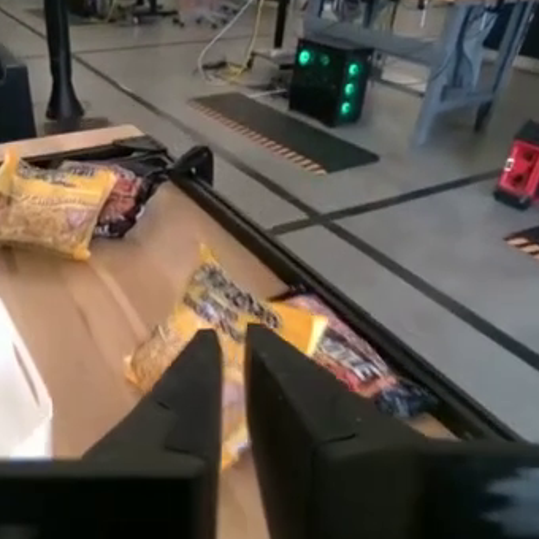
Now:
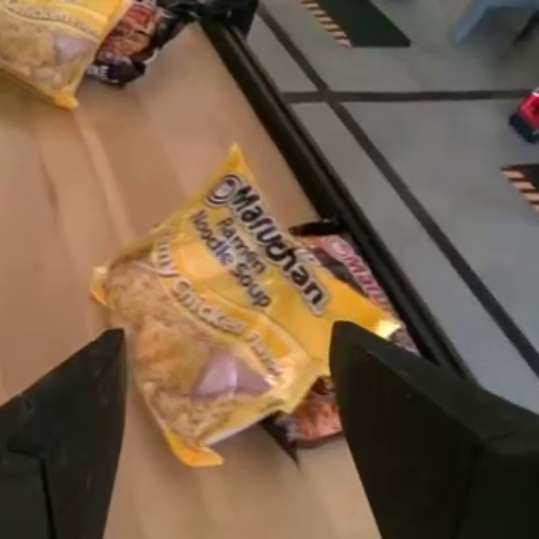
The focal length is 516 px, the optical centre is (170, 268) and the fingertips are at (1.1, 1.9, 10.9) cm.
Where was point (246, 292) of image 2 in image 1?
[229, 336]
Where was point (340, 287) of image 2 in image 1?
[288, 312]
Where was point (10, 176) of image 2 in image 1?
[51, 313]
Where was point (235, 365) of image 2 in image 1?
[232, 385]
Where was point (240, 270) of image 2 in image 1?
[222, 323]
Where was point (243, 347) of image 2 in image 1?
[234, 372]
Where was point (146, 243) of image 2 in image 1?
[154, 327]
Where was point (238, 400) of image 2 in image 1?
[235, 412]
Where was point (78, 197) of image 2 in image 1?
[102, 316]
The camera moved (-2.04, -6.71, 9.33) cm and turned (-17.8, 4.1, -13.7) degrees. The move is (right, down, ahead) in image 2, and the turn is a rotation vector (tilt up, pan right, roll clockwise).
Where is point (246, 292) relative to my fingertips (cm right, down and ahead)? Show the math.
In image 1: (229, 336)
Lens distortion: small
Without the rotation = (229, 336) rotated by (17.8, -4.1, 13.7) degrees = (194, 184)
Shift in y = 184 − 292 = -108 px
Pixels from centre = 184 − 268 = -84 px
Depth = (focal length × move down − pixels from centre × move ahead) / shift = (516 × (-6.71) − (-84) × 9.33) / (-108) = (-3462.36 − (-783.72)) / (-108) = -2678.64 / (-108) = 24.8 cm
Right of the camera = (x − centre x) × depth / focal length = (246 − 170) × 24.8 / 516 = 3.7 cm
Down from the camera = (y − centre y) × depth / focal length = (292 − 268) × 24.8 / 516 = 1.2 cm
Offset = (right, down, depth) − fingertips = (3.7, 1.2, 24.8) − (1.1, 1.9, 10.9) = (2.6, -0.7, 13.9) cm
Would closing now pinch that exact spot? no
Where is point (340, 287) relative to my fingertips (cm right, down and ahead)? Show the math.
In image 1: (288, 312)
Lens distortion: small
Without the rotation = (288, 312) rotated by (17.8, -4.1, 13.7) degrees = (257, 174)
Shift in y = 174 − 287 = -113 px
Pixels from centre = 174 − 268 = -94 px
Depth = (focal length × move down − pixels from centre × move ahead) / shift = (516 × (-6.71) − (-94) × 9.33) / (-113) = (-3462.36 − (-877.02)) / (-113) = -2585.34 / (-113) = 22.9 cm
Right of the camera = (x − centre x) × depth / focal length = (340 − 170) × 22.9 / 516 = 7.5 cm
Down from the camera = (y − centre y) × depth / focal length = (287 − 268) × 22.9 / 516 = 0.8 cm
Offset = (right, down, depth) − fingertips = (7.5, 0.8, 22.9) − (1.1, 1.9, 10.9) = (6.4, -1.1, 12.0) cm
Would closing now pinch that exact spot? no
